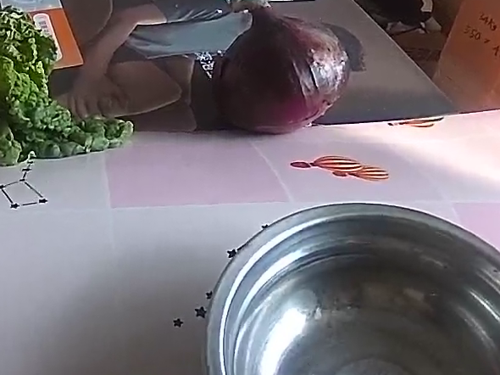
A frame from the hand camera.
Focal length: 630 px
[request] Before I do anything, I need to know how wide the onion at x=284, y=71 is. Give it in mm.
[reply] 85
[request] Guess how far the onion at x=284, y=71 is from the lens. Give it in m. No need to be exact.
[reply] 0.41
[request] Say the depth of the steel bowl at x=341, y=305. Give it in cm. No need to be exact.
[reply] 29
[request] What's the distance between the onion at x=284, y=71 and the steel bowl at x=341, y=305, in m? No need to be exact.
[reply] 0.19
